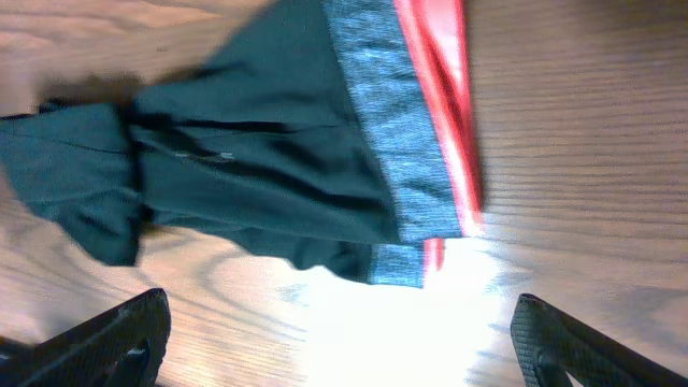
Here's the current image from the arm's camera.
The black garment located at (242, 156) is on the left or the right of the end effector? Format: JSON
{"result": "left"}
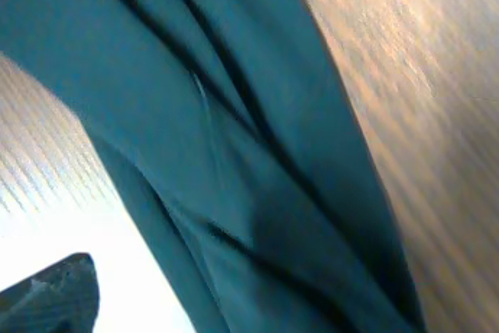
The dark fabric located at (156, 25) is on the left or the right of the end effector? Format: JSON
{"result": "left"}
